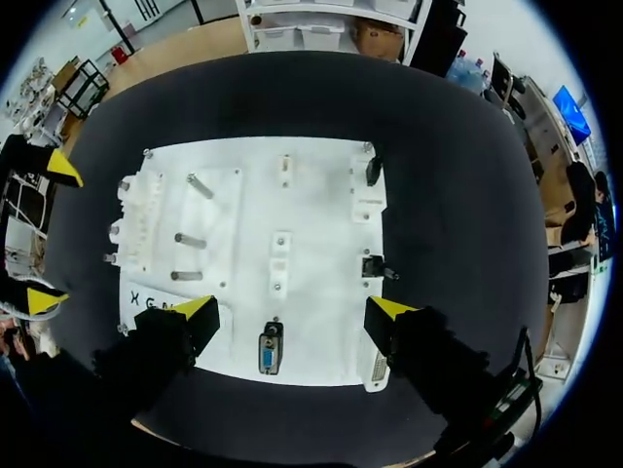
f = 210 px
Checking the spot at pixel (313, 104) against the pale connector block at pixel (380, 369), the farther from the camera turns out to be the spot at pixel (313, 104).
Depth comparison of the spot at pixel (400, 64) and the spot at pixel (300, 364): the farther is the spot at pixel (400, 64).
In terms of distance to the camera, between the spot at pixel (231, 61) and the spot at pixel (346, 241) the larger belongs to the spot at pixel (231, 61).
